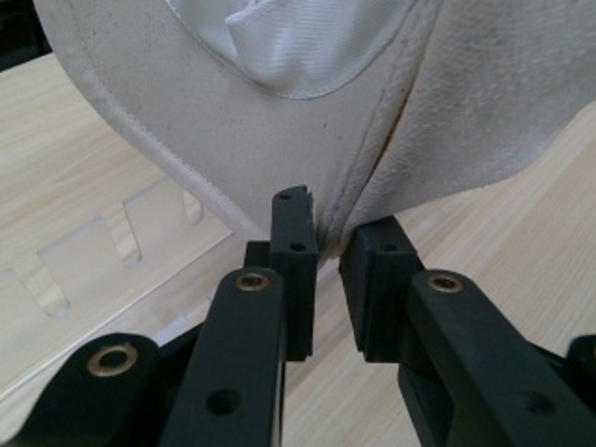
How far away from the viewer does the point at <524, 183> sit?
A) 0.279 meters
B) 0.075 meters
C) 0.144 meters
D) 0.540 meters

A

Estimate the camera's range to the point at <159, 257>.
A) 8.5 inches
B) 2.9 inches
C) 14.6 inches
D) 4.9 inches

A

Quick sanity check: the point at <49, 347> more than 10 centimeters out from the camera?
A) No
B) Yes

B

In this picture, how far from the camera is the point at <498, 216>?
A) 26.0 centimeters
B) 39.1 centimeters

A

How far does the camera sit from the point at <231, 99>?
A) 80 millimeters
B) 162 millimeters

B

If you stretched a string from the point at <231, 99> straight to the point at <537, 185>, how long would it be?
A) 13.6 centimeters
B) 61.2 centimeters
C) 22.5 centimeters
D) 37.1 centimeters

C

